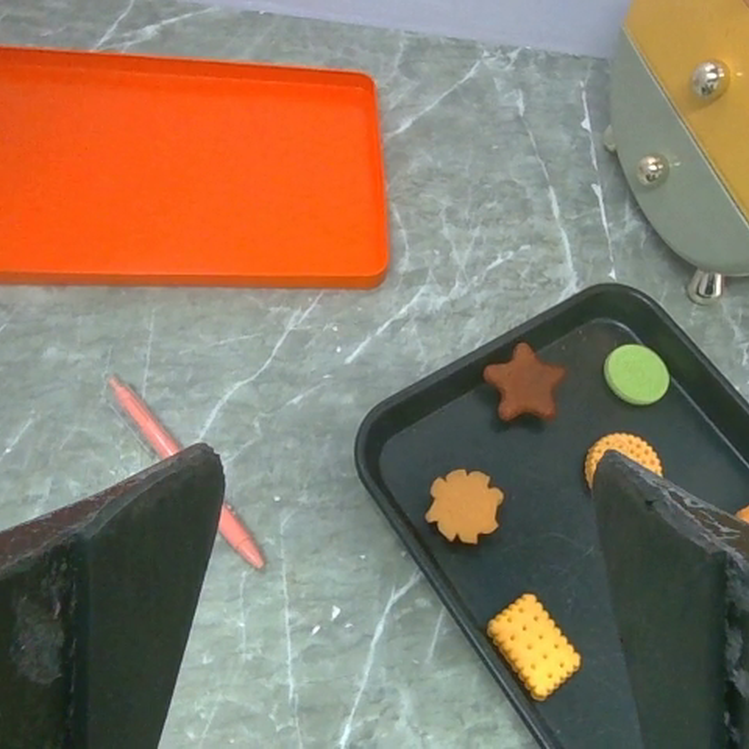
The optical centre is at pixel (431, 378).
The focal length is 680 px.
### Give me the signed offset of the green round from the camera along each of the axes x forward, y left, z up, in centimetres.
(45.6, -13.7, 0.9)

### where is the star relative to the camera? answer as x, y, z in centimetres, using x forward, y left, z up.
(42.6, -5.8, 0.0)

